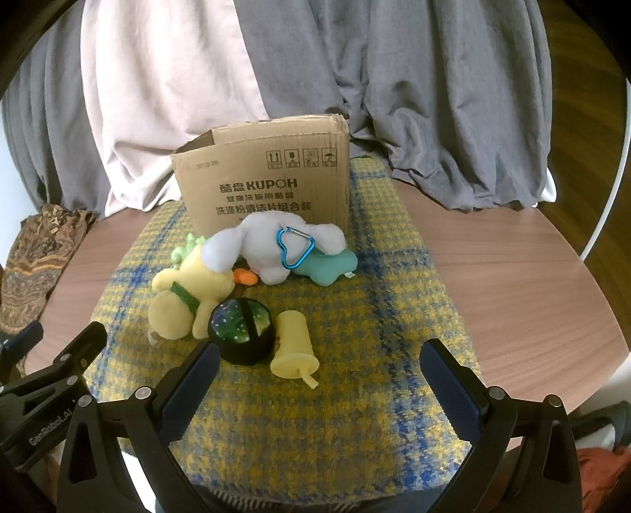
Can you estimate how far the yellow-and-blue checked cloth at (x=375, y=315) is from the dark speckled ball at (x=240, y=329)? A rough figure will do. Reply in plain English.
Measured point to point, the dark speckled ball at (x=240, y=329) and the yellow-and-blue checked cloth at (x=375, y=315) are 0.14m apart.

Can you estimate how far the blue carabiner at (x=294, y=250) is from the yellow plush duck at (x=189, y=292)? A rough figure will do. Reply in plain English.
Measured point to point, the yellow plush duck at (x=189, y=292) and the blue carabiner at (x=294, y=250) are 0.12m apart.

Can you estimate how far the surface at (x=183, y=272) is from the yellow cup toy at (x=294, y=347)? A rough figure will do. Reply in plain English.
Measured point to point, the yellow cup toy at (x=294, y=347) and the surface at (x=183, y=272) are 0.15m apart.

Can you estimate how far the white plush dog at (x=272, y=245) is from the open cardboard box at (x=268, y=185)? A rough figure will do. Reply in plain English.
Measured point to point, the open cardboard box at (x=268, y=185) and the white plush dog at (x=272, y=245) are 0.10m apart.

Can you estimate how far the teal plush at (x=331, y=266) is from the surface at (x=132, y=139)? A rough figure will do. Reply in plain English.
Measured point to point, the surface at (x=132, y=139) and the teal plush at (x=331, y=266) are 0.51m apart.

